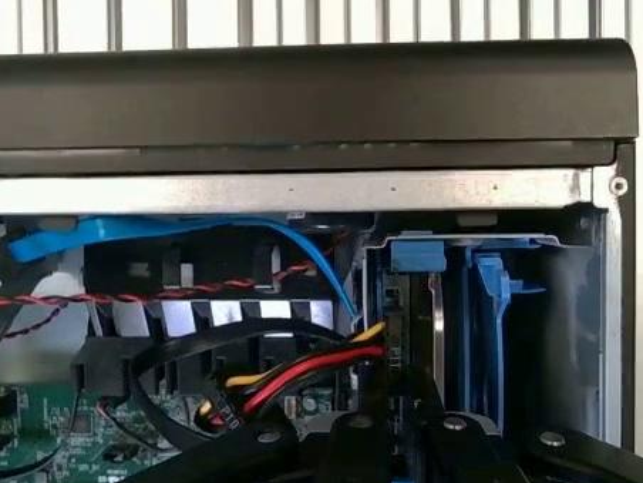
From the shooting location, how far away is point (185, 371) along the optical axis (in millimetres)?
245

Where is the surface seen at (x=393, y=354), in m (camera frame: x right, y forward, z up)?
(0.023, 0.175, -0.035)

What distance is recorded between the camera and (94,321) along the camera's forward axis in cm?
24.2

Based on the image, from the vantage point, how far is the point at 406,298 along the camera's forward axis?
176mm

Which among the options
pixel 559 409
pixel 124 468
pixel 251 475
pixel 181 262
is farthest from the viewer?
pixel 124 468

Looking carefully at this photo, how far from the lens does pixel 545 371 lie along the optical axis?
21.0cm

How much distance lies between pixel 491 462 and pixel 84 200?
131mm

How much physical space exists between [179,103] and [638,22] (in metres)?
0.286

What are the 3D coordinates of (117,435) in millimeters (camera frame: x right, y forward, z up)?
(-117, 330, -112)

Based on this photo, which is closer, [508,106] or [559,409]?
[508,106]

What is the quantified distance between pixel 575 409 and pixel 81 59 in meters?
0.195

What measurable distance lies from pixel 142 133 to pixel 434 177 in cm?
8.3

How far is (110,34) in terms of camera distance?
344 millimetres

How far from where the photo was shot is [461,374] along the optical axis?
0.210m

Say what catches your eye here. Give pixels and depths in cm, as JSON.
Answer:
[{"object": "disk", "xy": [417, 257], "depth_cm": 16.6}]

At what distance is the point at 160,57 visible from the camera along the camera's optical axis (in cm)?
16.3

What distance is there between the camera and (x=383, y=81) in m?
0.153

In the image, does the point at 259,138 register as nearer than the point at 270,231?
Yes
